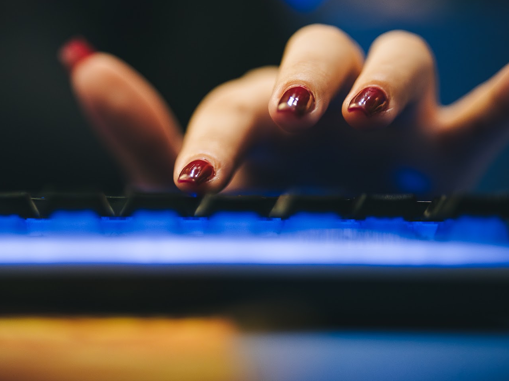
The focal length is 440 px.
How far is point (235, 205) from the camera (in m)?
0.106
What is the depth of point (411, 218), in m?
0.106
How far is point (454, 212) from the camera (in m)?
0.104
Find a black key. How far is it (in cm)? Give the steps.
Position in the image: (311, 205)
Edges: (275, 206), (352, 204)
Apparent size = sqrt((352 - 275)^2 + (206 - 204)^2) = 77 px
Actual size ≈ 1.8 cm
Distance = focal length * actual size / apparent size = 440 * 1.8 / 77 = 10.3 cm
